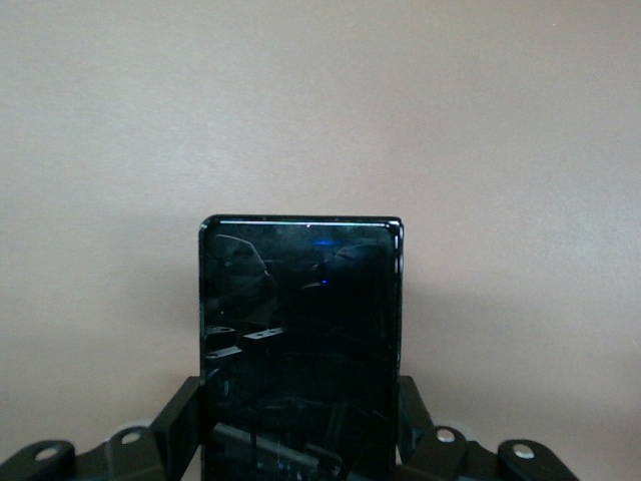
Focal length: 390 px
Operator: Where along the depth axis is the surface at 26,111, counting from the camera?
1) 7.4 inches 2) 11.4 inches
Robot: 1)
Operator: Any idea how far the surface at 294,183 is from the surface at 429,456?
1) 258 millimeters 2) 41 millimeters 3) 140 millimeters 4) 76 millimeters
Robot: 3)
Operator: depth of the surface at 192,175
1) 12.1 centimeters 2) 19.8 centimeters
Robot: 2)
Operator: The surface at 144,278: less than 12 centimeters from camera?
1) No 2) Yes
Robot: 1)
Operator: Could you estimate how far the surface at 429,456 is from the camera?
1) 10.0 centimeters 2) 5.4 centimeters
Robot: 1)
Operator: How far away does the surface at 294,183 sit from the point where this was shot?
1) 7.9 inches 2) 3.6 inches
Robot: 1)
